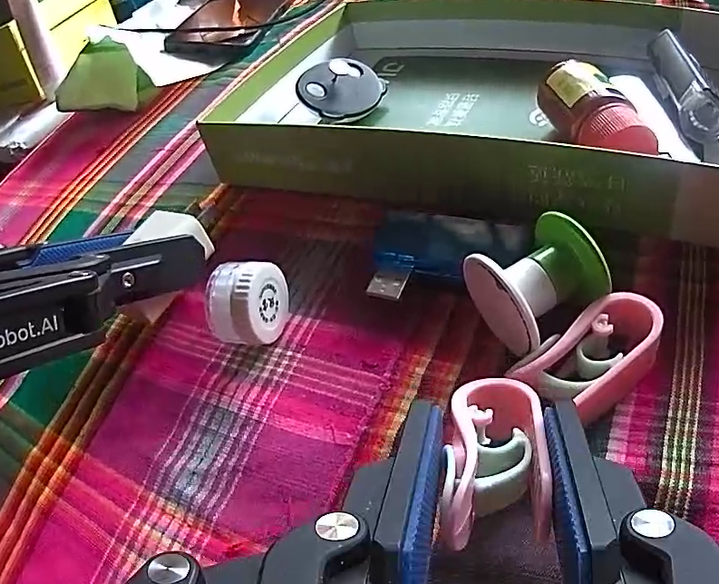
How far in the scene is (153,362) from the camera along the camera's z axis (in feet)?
0.659

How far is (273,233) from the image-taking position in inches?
9.11

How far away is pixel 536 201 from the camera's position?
0.611ft

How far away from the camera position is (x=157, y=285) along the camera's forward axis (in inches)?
7.05

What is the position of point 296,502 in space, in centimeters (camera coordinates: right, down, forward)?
(-2.0, 5.8, 14.8)

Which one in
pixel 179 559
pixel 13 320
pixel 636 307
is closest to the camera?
pixel 179 559

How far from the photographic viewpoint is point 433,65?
29.7 centimetres

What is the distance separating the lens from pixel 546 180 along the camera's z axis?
17.7cm

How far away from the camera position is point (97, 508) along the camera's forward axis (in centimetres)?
16.4

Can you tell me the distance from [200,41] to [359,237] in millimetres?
271

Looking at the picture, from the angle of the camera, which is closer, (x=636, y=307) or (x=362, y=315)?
(x=636, y=307)

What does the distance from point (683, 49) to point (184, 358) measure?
24.8 cm

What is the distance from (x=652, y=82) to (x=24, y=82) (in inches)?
24.33

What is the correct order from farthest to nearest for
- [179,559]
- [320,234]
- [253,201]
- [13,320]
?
[253,201], [320,234], [13,320], [179,559]

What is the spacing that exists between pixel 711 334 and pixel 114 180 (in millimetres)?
318

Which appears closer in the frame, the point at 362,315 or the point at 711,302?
the point at 711,302

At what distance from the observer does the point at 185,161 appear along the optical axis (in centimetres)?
30.0

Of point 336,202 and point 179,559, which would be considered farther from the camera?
point 336,202

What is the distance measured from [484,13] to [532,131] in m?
0.099

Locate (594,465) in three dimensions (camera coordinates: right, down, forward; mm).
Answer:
(39, 30, 85)

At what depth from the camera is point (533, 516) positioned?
120 millimetres

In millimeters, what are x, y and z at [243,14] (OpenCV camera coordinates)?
(-109, -232, 429)

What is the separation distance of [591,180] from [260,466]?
13.8 centimetres
